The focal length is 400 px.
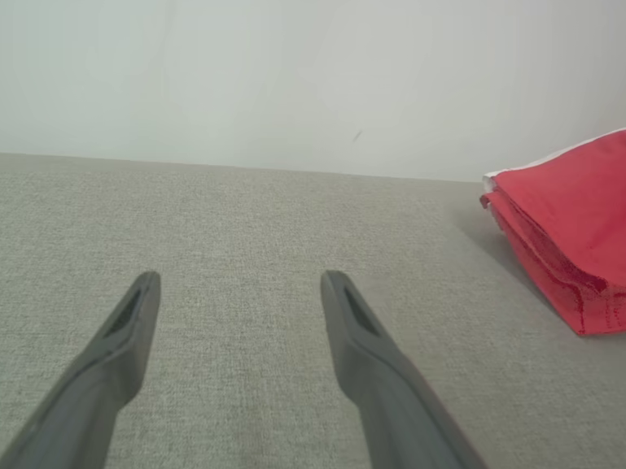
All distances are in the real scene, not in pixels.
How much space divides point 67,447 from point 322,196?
1.094ft

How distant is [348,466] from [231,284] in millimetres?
118

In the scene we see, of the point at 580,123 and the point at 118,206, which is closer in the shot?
the point at 118,206

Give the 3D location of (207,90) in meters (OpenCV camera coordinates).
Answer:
(-0.141, -0.194, 0.528)

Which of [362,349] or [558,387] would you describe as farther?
[558,387]

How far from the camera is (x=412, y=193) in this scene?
42.8cm

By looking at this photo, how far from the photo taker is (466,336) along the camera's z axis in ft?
0.798

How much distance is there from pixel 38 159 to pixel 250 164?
0.980 ft

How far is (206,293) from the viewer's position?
8.68 inches

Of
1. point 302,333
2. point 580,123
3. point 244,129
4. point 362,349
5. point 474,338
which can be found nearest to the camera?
point 362,349

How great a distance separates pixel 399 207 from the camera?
38.2cm

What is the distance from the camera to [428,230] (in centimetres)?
35.1

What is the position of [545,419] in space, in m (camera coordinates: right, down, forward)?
(0.116, 0.093, 0.207)

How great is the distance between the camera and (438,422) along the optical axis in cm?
6.6

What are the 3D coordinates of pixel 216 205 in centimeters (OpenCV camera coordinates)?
(-7.8, -2.4, 31.8)

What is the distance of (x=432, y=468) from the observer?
0.197 feet

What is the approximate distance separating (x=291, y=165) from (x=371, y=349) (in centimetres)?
54.5

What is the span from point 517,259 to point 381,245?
11.1 centimetres

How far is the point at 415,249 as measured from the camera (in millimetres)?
316

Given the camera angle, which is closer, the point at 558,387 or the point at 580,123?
the point at 558,387

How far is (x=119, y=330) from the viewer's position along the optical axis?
79mm

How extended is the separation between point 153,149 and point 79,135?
102 mm

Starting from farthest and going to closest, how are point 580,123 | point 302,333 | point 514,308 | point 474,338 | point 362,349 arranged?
point 580,123
point 514,308
point 474,338
point 302,333
point 362,349
